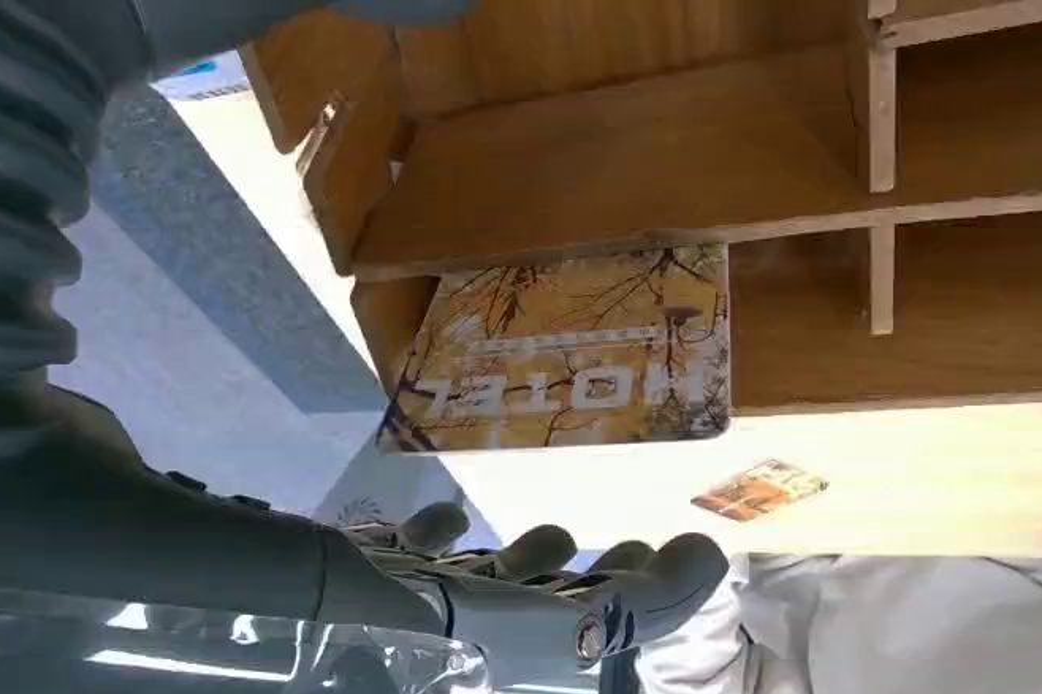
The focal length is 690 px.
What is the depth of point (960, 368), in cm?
11.8
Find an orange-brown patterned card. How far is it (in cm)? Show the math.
Location: (569, 355)
Edges: (407, 357), (729, 340)
Size in pixels = sqrt((729 - 407)^2 + (357 - 340)^2) = 322 px
Real size: about 5.3 cm
Depth = focal length * real size / size in pixels = 690 * 5.3 / 322 = 11.4 cm
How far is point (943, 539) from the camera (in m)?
0.497
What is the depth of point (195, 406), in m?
2.088
